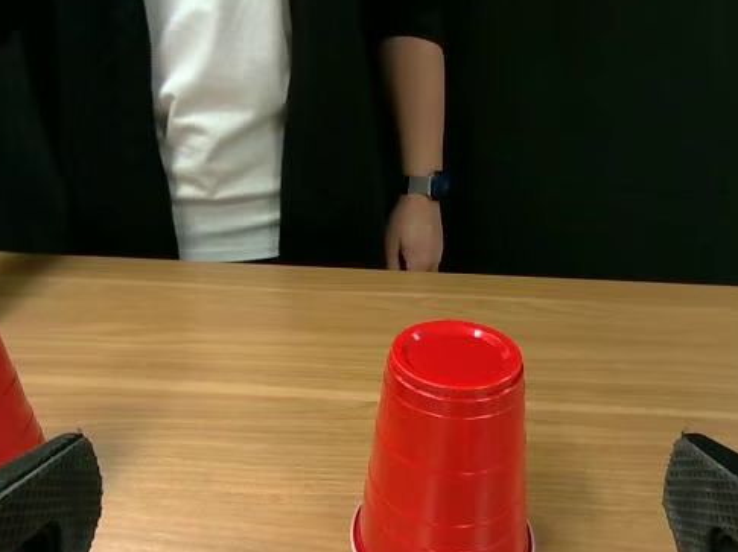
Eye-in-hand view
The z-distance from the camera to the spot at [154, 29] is 60.9 cm.
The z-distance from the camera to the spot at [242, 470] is 36.9 cm.
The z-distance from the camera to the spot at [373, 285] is 61.5 cm.
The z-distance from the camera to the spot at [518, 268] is 95.4 cm.
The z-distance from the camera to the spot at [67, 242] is 71.6 cm.
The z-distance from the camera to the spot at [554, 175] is 88.7 cm.
